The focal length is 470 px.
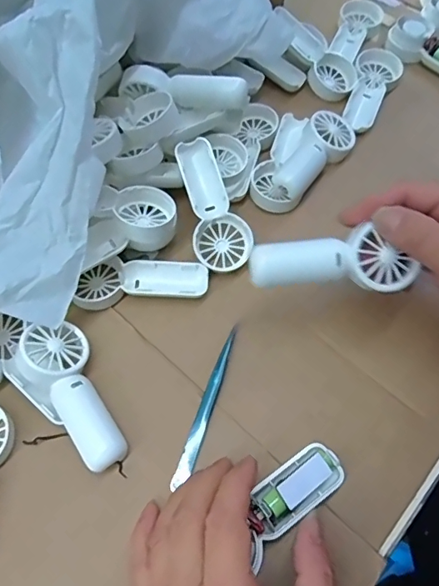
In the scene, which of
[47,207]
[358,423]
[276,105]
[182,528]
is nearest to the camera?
[182,528]

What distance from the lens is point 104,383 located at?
1.130 feet

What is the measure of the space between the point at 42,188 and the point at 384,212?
221 millimetres

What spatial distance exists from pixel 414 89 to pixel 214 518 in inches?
18.41

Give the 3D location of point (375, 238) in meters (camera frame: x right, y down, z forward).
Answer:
(0.101, -0.035, 0.304)

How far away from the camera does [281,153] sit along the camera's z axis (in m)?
0.44

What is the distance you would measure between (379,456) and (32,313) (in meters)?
0.26

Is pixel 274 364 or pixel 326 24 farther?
pixel 326 24

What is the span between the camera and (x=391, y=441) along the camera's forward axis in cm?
32.8

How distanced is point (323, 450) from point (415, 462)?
6.8cm

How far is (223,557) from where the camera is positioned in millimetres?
236

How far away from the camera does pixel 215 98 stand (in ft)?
1.28

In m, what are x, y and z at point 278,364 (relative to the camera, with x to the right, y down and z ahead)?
(0.044, 0.054, 0.352)

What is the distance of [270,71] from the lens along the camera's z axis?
47.5 centimetres

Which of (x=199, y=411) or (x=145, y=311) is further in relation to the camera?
(x=145, y=311)

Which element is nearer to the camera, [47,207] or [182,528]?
[182,528]

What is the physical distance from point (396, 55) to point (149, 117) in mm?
294

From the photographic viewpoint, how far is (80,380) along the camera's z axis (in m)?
0.32

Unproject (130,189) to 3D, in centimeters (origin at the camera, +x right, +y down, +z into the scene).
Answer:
(-7.0, -8.2, 36.8)

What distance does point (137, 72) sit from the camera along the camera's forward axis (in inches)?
15.22

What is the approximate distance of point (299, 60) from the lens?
0.48 meters

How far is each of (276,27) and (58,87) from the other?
20.9 centimetres

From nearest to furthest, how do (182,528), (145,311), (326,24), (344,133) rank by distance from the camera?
(182,528)
(145,311)
(344,133)
(326,24)
